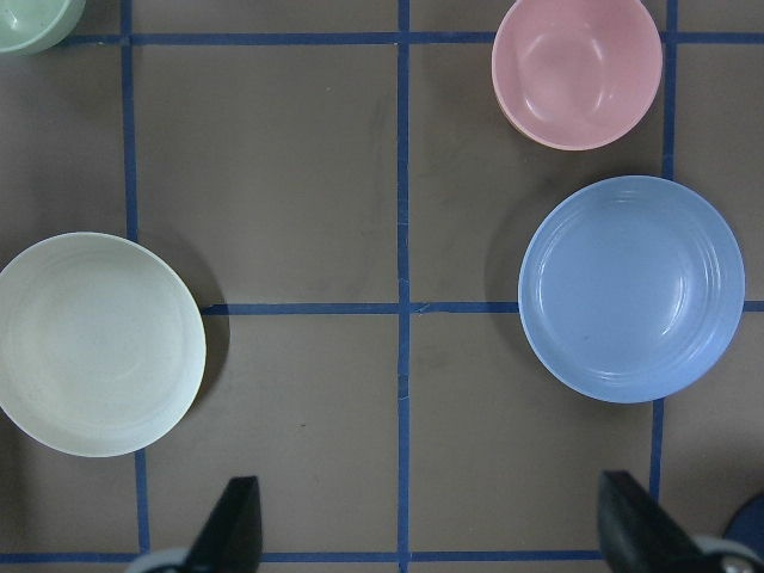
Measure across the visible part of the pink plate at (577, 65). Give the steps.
True span ≈ 13.4 cm
Opposite edges: (492, 75), (660, 75)
Apparent span = 660 - 492 = 168 px
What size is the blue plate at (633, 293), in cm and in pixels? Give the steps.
True span ≈ 19.8 cm
Opposite edges: (550, 370), (712, 207)
Apparent span = √((712 - 550)² + (370 - 207)²) = 230 px
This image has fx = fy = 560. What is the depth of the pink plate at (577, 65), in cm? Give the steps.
Depth = focal length × true span / apparent span = 560 × 13.4 / 168 = 44.7 cm
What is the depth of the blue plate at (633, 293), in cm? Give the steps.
Depth = focal length × true span / apparent span = 560 × 19.8 / 230 = 48.2 cm
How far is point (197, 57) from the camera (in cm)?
49.2
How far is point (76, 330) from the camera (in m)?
0.505
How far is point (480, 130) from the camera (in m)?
0.498
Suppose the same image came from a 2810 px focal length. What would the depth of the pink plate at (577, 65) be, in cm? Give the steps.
Depth = focal length × true span / apparent span = 2810 × 13.4 / 168 = 224.1 cm
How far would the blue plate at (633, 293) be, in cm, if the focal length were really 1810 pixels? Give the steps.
Depth = focal length × true span / apparent span = 1810 × 19.8 / 230 = 155.8 cm
